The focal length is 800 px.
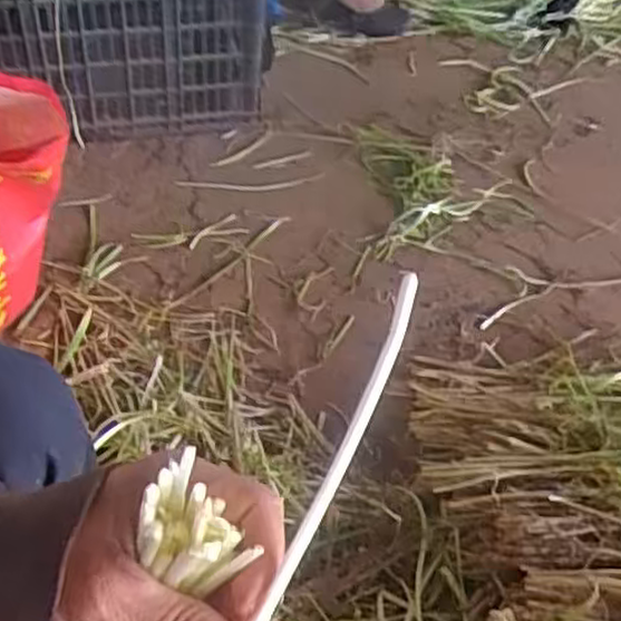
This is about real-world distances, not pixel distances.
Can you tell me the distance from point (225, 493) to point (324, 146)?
118.5 cm

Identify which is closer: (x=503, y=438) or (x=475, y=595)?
(x=475, y=595)

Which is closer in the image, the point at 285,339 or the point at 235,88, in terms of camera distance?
the point at 285,339

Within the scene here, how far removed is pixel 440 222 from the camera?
1295 mm

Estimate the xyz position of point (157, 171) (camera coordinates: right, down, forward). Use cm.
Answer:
(-24.9, -22.3, 132.4)

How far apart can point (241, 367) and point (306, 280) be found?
192mm

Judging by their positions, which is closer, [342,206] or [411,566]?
[411,566]

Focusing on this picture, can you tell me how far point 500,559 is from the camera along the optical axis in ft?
2.470

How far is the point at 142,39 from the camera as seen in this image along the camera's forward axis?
1269mm

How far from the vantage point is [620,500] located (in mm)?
795

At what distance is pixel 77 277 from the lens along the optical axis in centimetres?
112.9

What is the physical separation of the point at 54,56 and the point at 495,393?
2.677ft

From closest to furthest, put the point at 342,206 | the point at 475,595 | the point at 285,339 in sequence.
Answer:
the point at 475,595
the point at 285,339
the point at 342,206

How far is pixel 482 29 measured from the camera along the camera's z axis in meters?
1.711

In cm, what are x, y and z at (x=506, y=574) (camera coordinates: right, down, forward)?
(18.6, 25.0, 73.8)

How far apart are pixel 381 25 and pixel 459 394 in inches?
34.62

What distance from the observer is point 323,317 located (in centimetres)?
112.6

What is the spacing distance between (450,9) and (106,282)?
0.969 m

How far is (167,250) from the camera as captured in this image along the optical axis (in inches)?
47.04

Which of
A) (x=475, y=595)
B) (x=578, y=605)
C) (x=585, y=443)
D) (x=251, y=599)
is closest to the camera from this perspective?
(x=251, y=599)

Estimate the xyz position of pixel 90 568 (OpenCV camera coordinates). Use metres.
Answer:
(-0.075, 0.088, 0.263)

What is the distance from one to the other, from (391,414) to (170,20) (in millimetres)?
697

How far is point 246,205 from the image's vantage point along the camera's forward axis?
50.15 inches
